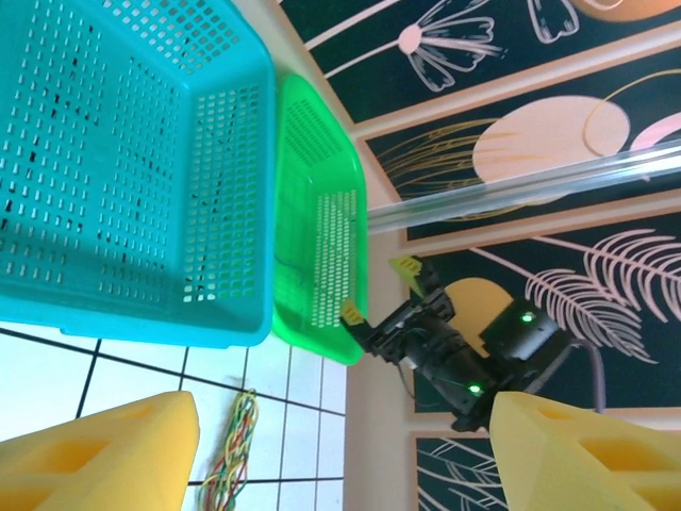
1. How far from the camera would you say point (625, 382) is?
Approximately 25.1 in.
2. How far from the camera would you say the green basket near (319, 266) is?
Approximately 27.5 in.
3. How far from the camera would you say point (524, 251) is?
Approximately 31.2 in.
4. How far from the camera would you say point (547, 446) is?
Approximately 2.8 in.
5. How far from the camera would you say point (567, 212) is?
Approximately 30.8 in.
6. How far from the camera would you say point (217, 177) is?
Approximately 18.4 in.
